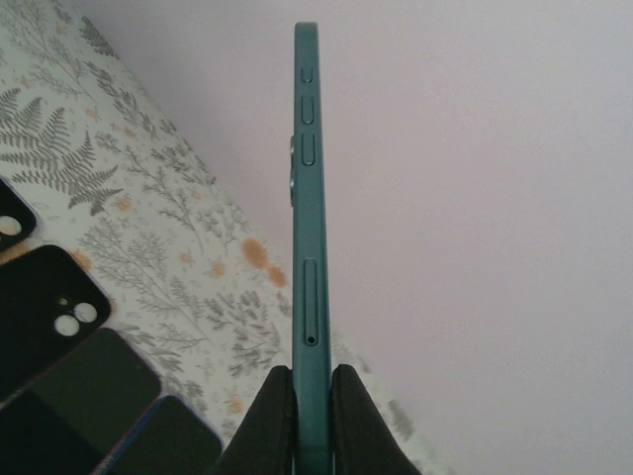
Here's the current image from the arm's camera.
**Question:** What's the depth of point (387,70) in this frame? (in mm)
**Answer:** About 408 millimetres

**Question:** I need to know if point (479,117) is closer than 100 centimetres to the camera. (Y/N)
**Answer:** Y

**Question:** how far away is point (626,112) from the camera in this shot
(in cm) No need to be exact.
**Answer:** About 35 centimetres

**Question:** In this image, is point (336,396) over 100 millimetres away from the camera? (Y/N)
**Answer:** N

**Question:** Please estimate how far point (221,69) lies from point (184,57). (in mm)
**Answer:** About 48 millimetres

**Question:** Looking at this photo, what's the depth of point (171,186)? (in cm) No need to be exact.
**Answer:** About 46 centimetres

